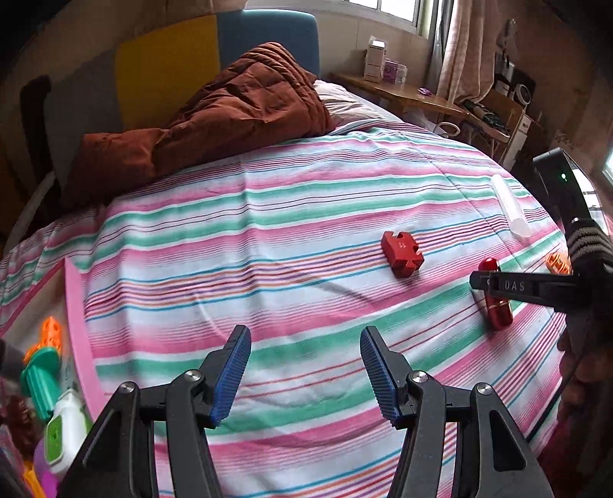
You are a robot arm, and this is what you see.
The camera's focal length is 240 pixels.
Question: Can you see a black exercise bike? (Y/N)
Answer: N

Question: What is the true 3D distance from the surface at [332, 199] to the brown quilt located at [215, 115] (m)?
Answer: 0.212

